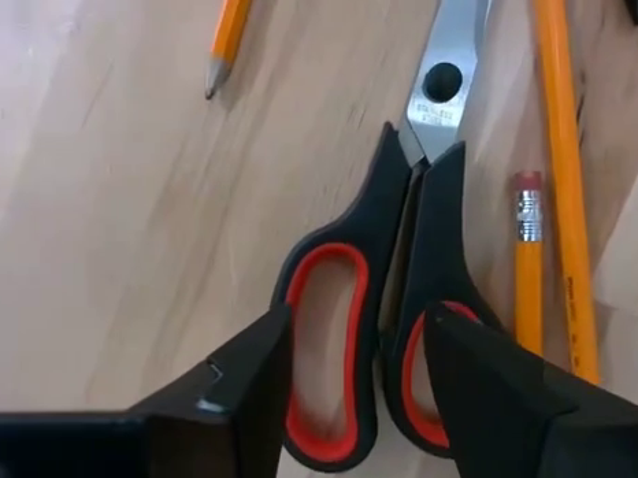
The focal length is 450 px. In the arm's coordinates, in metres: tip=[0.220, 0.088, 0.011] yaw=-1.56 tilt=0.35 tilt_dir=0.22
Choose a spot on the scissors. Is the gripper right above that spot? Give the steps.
Scissors: at (399, 225)
Going straight down, the gripper lands at: (367, 314)
Error right in the picture ≈ 0.009 m
Error up in the picture ≈ 0.027 m
Picture right, in the arm's axes = (cos(yaw), sin(yaw)) = (cos(-1.56), sin(-1.56)) = (0.011, -1.000)
Picture up, in the arm's axes = (-sin(yaw), cos(yaw)) = (1.000, 0.011)
Move = error right × picture right + error up × picture up = 0.009 × (0.011, -1.000) + 0.027 × (1.000, 0.011) = (0.027, -0.009) m
Target = tip + move = (0.220, 0.088) + (0.027, -0.009) = (0.247, 0.079) m
Length of the move = √(0.027² + (-0.009)²) = 0.028 m
Lined up (within 0.02 m)? 0.028 ≥ 0.02, so no
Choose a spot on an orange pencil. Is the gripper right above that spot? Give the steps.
Orange pencil: at (526, 180)
Going straight down, the gripper lands at: (367, 314)
Error right in the picture ≈ 0.047 m
Error up in the picture ≈ 0.039 m
Picture right, in the arm's axes = (cos(yaw), sin(yaw)) = (cos(-1.56), sin(-1.56)) = (0.011, -1.000)
Picture up, in the arm's axes = (-sin(yaw), cos(yaw)) = (1.000, 0.011)
Move = error right × picture right + error up × picture up = 0.047 × (0.011, -1.000) + 0.039 × (1.000, 0.011) = (0.040, -0.047) m
Target = tip + move = (0.220, 0.088) + (0.040, -0.047) = (0.260, 0.041) m
Length of the move = √(0.040² + (-0.047)²) = 0.062 m
Lined up (within 0.02 m)? 0.062 ≥ 0.02, so no
